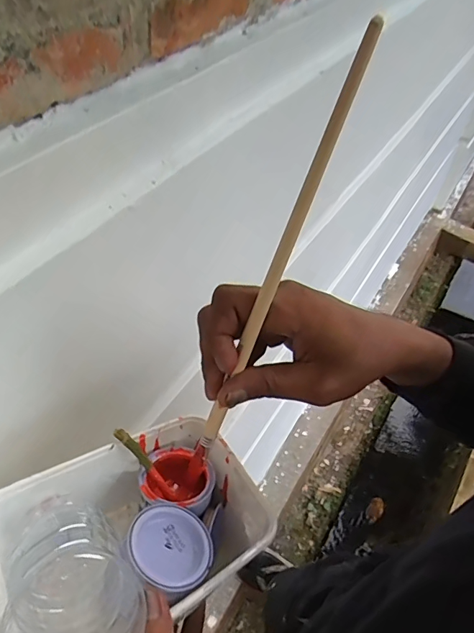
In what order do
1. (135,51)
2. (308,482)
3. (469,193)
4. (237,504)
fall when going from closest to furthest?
(237,504), (135,51), (308,482), (469,193)

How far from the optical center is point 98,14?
31.8cm

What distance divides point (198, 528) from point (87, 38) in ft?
1.123

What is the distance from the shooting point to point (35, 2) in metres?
0.279

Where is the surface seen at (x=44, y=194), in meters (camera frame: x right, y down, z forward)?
(-0.129, -0.080, 0.299)

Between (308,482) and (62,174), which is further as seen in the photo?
(308,482)

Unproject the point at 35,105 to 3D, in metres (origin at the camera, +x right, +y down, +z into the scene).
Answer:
(-0.133, -0.137, 0.300)

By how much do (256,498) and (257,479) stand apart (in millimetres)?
1229

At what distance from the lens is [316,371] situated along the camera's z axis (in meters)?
0.274

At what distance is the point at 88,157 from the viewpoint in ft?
1.075

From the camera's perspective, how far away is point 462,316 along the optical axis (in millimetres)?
2643

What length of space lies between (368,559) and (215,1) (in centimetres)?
59.7

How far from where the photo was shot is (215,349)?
0.262 m

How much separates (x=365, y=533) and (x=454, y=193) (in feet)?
5.899

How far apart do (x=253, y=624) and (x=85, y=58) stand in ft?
4.966

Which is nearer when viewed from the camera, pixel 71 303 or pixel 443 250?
pixel 71 303

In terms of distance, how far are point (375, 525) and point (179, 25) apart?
1.819 metres

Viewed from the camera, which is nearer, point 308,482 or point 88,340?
point 88,340

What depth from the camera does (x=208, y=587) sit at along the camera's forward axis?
0.250m

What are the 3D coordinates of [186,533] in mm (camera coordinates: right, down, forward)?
(-34, 148, 288)

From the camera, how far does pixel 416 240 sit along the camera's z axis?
2.257 metres

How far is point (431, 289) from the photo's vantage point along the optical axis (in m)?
2.206

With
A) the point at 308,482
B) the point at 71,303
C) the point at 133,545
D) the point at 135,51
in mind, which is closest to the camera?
the point at 133,545
